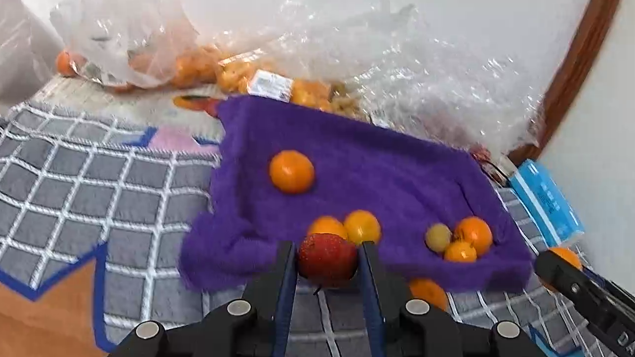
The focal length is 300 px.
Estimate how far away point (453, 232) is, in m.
0.314
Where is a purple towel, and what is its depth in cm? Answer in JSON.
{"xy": [415, 184], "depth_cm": 36.2}
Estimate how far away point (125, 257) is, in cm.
17.0
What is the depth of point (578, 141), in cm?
53.4
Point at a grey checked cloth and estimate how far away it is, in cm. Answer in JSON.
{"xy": [91, 189], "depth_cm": 19.5}
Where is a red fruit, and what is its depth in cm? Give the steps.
Pixel: (327, 258)
Edges: (327, 233), (327, 286)
Size in pixels = 286 - 233 = 53 px
Actual size: about 2.1 cm
Distance = focal length * actual size / size in pixels = 300 * 2.1 / 53 = 11.9 cm
